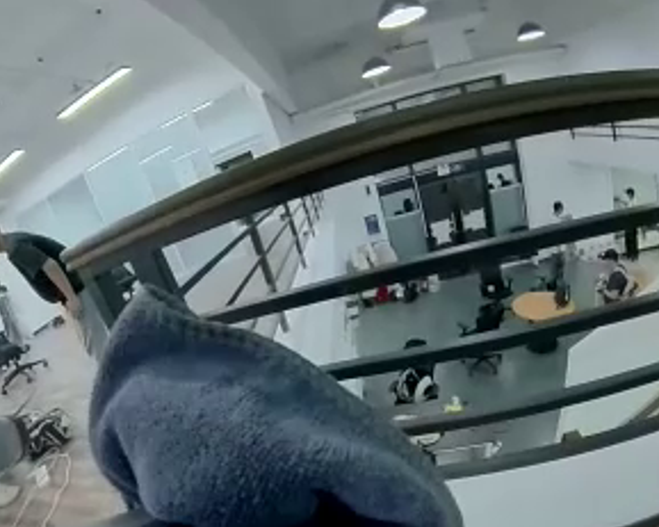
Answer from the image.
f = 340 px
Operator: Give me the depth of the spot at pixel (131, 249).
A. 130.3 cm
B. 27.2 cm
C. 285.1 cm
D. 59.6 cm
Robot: D. 59.6 cm
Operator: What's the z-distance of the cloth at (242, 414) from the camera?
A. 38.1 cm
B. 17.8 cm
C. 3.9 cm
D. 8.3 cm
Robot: D. 8.3 cm
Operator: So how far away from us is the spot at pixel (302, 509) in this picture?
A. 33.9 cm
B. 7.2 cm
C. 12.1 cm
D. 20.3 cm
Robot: B. 7.2 cm
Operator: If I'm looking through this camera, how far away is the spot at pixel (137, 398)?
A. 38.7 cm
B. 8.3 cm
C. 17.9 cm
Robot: B. 8.3 cm
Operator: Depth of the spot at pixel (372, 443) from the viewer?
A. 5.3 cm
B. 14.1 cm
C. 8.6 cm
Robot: C. 8.6 cm
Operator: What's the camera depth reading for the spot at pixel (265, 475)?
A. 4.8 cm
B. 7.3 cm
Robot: B. 7.3 cm
